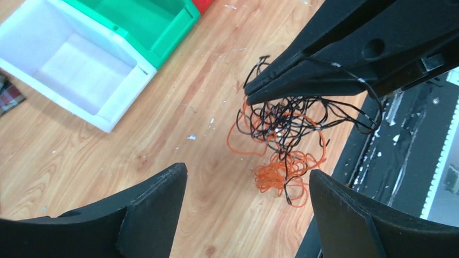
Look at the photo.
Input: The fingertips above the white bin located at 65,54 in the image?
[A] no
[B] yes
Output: A
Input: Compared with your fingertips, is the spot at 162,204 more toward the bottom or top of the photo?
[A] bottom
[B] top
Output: A
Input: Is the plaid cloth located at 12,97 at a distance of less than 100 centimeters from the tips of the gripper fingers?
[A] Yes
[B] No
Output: A
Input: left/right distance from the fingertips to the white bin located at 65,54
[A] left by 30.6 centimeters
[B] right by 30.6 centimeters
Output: A
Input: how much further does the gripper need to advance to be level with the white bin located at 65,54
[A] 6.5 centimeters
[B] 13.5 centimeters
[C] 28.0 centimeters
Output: C
